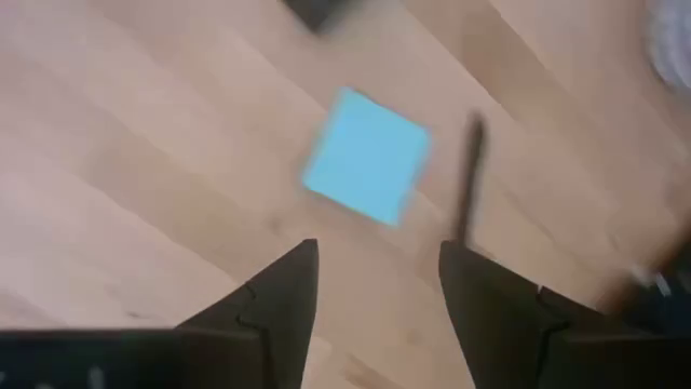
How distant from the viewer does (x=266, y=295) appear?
64 millimetres

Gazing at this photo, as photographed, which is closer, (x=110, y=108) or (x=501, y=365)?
(x=501, y=365)

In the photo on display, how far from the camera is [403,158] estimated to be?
261 mm

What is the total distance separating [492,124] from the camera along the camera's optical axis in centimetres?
27.5

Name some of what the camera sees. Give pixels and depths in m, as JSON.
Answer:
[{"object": "thin black pen", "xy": [466, 178], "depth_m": 0.279}]

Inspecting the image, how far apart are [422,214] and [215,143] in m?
0.164

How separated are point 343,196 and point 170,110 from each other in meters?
0.133

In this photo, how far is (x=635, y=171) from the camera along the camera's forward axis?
0.302 m

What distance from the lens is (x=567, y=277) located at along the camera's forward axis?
0.310 metres

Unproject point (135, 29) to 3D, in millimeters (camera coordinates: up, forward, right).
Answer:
(107, 228, -137)

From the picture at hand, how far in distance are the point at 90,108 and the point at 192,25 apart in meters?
0.088

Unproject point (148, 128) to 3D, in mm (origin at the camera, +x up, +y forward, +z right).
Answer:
(45, 239, -134)

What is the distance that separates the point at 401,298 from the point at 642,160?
9.52 inches

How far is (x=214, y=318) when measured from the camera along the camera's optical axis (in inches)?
2.25

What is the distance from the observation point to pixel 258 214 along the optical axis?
25.9cm

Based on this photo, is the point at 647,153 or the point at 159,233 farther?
the point at 647,153

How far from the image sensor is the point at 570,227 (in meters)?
0.301

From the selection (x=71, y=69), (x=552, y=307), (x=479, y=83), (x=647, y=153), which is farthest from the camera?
(x=647, y=153)
